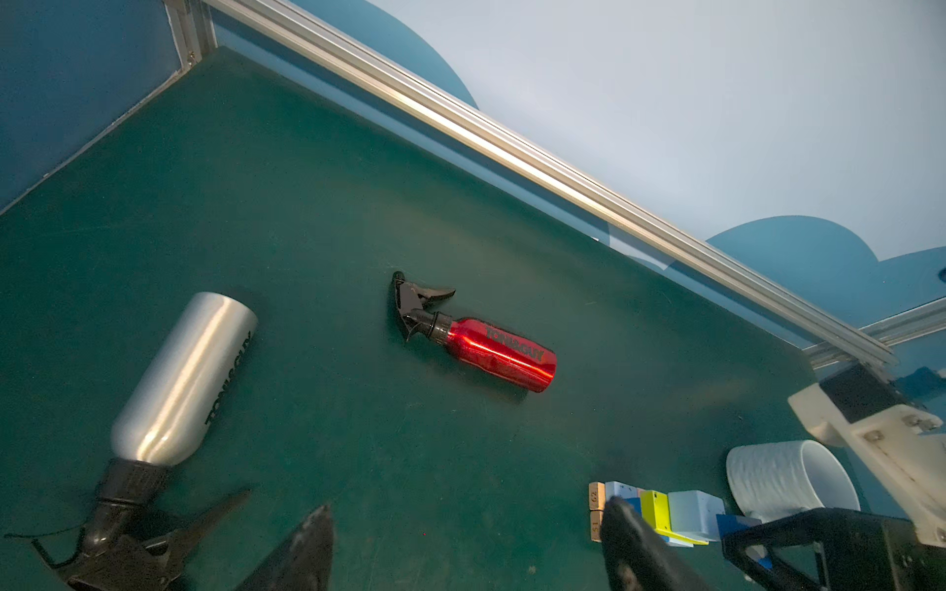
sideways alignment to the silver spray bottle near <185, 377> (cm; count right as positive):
-18.4
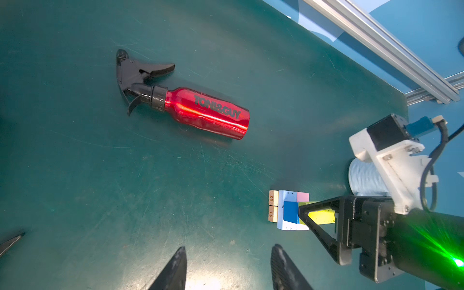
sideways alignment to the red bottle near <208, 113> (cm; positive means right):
-2.4
